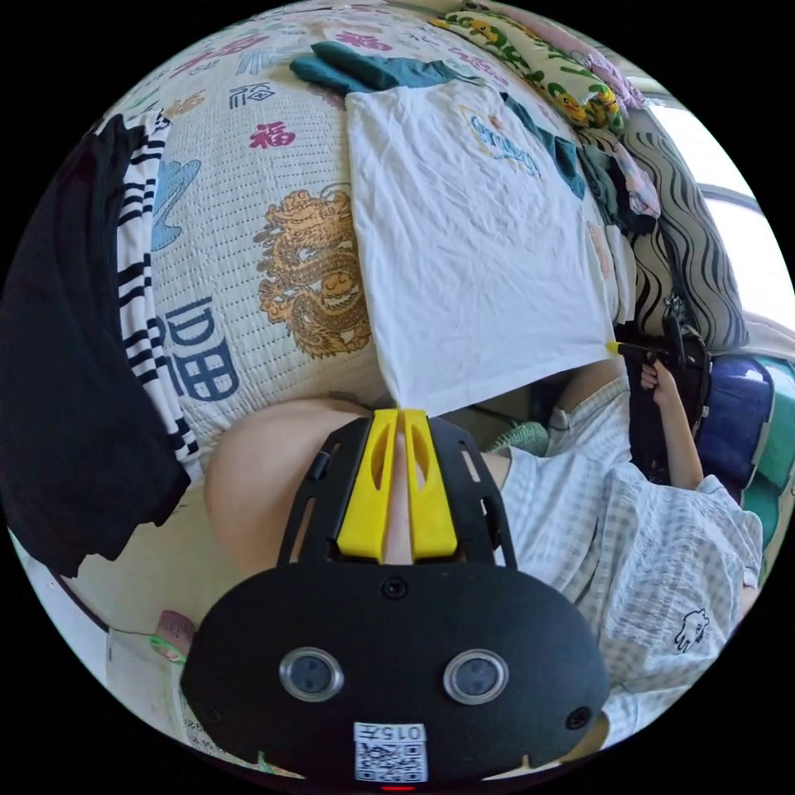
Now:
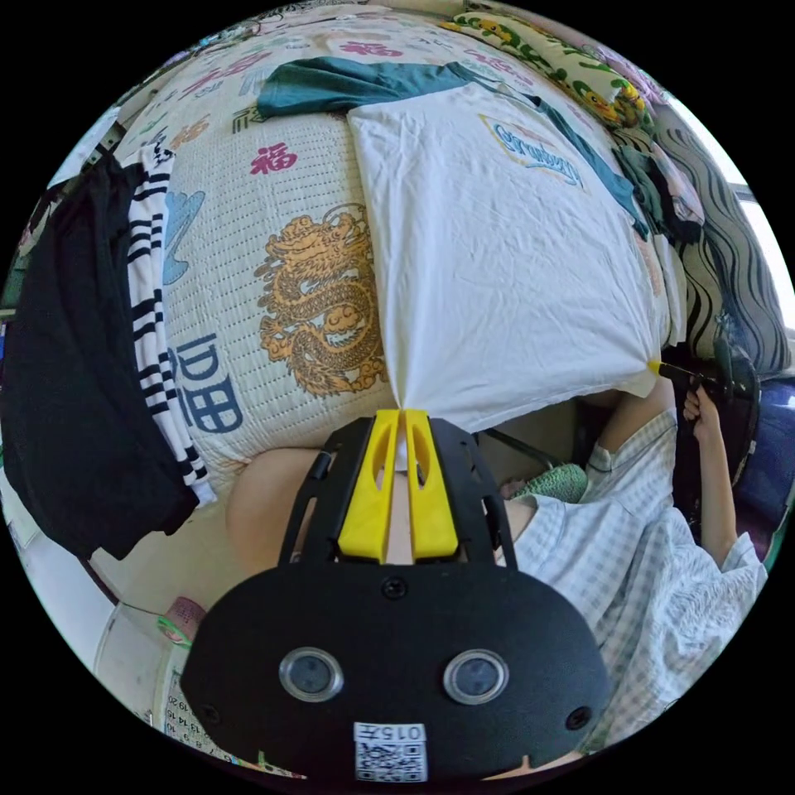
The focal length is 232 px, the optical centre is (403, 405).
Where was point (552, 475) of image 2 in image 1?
[519, 431]
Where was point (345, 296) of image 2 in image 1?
[340, 264]
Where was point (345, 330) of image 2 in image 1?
[341, 295]
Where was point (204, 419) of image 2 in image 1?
[197, 386]
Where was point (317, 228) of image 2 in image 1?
[314, 202]
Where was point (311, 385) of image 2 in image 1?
[310, 346]
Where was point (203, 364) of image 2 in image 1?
[197, 329]
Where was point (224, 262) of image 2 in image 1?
[222, 228]
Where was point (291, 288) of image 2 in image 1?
[291, 255]
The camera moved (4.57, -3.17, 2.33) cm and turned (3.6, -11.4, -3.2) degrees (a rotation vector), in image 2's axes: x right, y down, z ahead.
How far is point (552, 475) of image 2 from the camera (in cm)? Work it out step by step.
Same point in image 1: (519, 431)
Lens distortion: too large to triangulate
Estimated depth ≈ 34.7 cm
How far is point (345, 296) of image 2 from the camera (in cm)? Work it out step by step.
Same point in image 1: (340, 264)
Lens distortion: too large to triangulate
Estimated depth ≈ 22.1 cm
